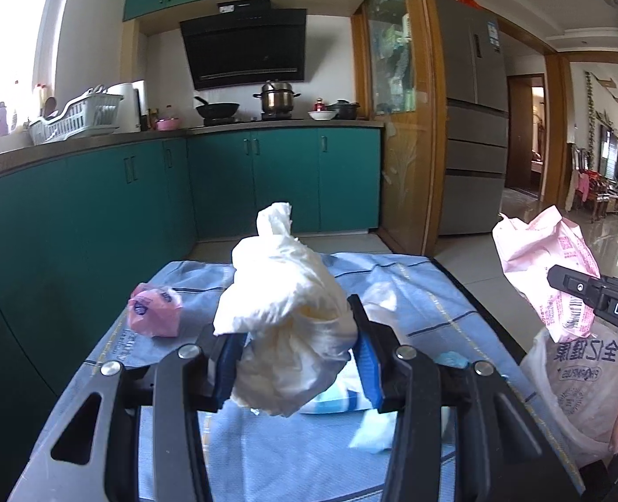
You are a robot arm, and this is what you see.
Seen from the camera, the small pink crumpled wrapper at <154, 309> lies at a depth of 287 mm.
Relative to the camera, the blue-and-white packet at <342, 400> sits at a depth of 204 mm.
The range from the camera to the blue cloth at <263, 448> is 187 mm.
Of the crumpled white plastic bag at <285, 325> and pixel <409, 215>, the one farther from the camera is pixel <409, 215>.
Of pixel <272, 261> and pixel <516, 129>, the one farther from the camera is pixel <516, 129>.
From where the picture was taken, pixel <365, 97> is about 1851 mm away.
